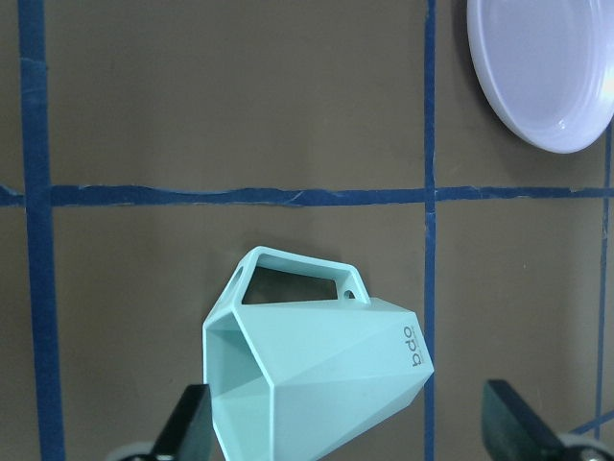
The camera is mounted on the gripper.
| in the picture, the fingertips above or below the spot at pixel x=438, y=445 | Above |
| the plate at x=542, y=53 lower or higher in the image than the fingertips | Higher |
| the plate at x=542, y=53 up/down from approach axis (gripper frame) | 18.1 cm up |
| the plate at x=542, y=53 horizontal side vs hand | Right |
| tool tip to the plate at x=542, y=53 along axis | 23.1 cm |
